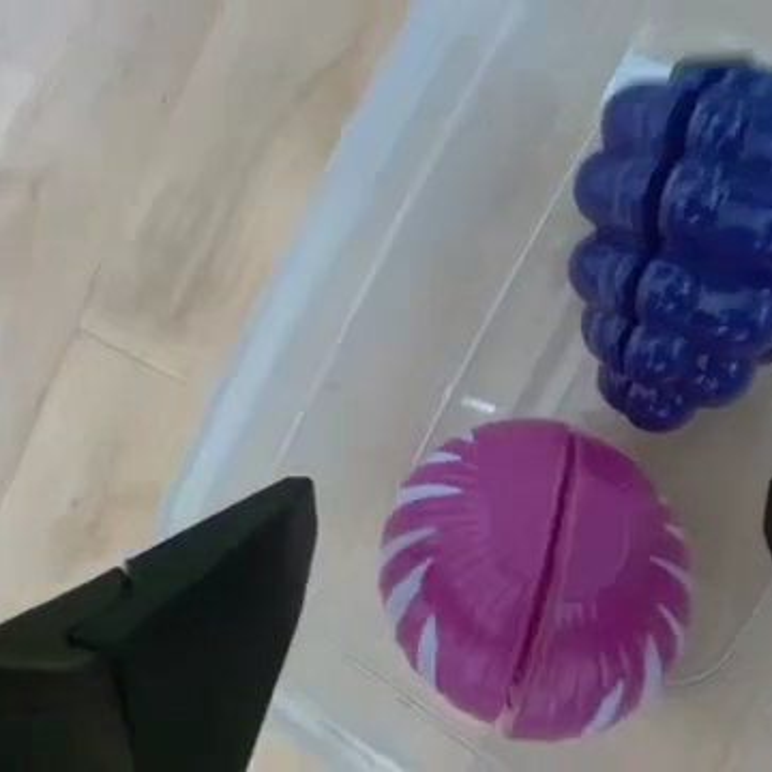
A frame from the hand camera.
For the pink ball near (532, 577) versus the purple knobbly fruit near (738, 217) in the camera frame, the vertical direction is down.
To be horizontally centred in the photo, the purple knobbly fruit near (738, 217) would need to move left.
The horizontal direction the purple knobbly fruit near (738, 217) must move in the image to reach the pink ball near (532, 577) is left.
